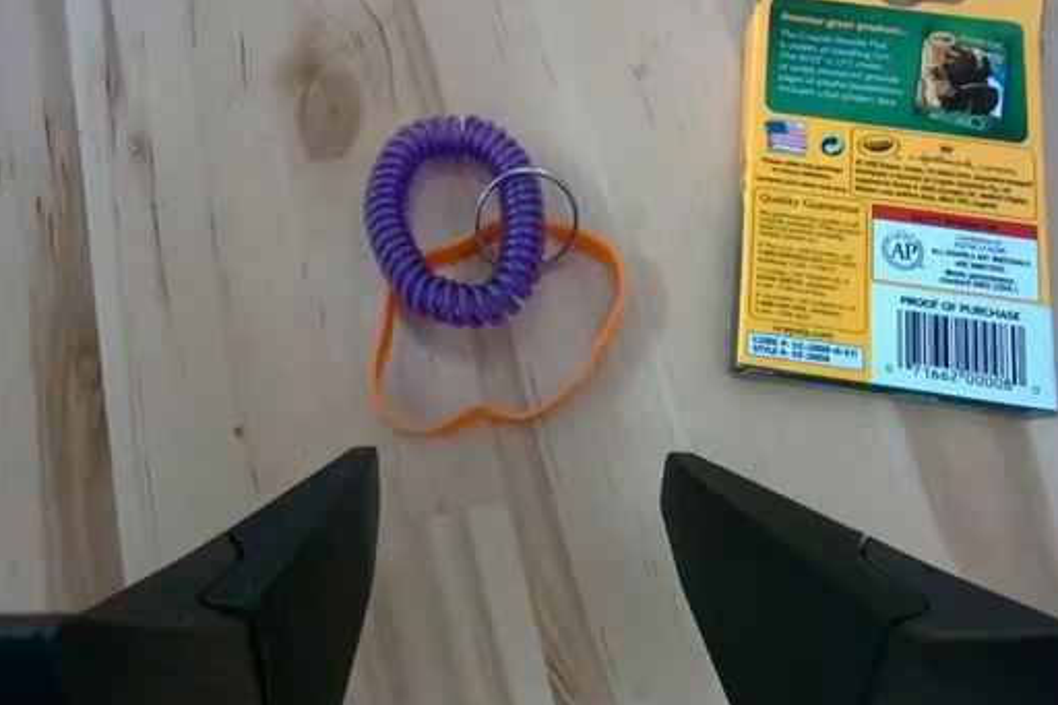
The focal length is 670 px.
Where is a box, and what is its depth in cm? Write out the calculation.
Pixel: (893, 253)
Opposite edges: (744, 206), (1046, 206)
Size in pixels = 1046 - 744 = 302 px
True size ≈ 7.1 cm
Depth = focal length * true size / size in pixels = 670 * 7.1 / 302 = 15.8 cm
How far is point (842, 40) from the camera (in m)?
0.166
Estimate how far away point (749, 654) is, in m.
0.082
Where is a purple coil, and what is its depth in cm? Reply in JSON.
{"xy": [447, 139], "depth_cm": 16.5}
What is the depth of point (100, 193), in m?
0.170
